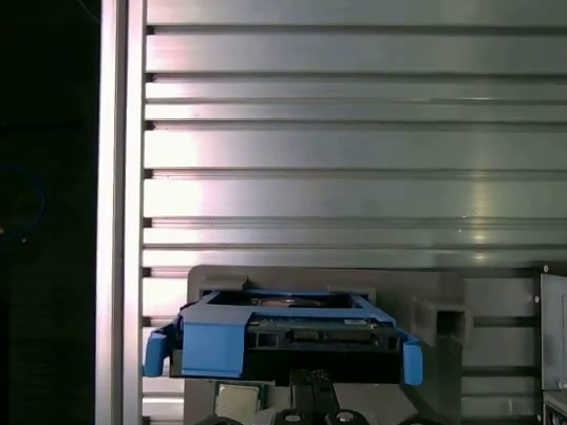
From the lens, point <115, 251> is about thirty-three centimetres away.
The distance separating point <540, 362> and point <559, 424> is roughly five centimetres.
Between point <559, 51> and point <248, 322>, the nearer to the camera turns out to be point <248, 322>.
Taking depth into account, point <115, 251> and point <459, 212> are twenty-eight centimetres apart.
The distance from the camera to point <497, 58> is thirty-four centimetres.
